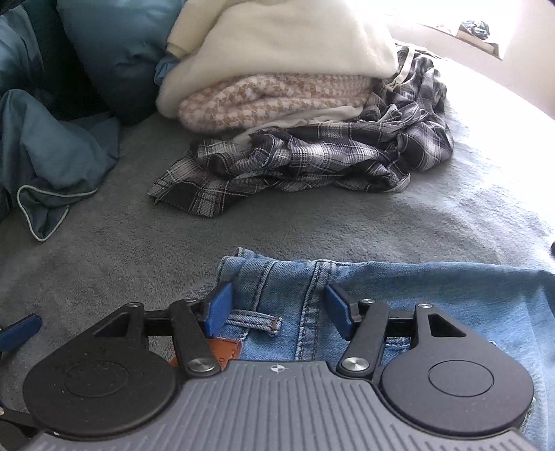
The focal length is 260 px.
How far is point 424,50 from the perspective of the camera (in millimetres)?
771

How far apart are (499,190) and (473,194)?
5.9 cm

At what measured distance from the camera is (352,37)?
254 mm

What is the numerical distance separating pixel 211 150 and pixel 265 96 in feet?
0.265

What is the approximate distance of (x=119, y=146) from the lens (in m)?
0.269

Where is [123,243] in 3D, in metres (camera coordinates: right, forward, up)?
(-0.125, 0.183, -0.010)

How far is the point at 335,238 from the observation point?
7.54 inches

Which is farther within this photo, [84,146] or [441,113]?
[441,113]

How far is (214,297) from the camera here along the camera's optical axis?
0.115 metres

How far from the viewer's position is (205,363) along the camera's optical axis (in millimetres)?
62

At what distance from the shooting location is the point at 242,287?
146 millimetres

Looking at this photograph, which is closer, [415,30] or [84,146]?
[84,146]

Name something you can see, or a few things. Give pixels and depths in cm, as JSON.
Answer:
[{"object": "jeans", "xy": [434, 295], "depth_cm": 13.6}]

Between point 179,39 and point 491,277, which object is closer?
point 491,277

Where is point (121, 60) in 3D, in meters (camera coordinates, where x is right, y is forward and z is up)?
(-0.183, 0.214, 0.198)

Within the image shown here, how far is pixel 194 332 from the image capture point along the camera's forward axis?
7.7 centimetres

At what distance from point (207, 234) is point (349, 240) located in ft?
0.352

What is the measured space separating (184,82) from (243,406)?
294 mm
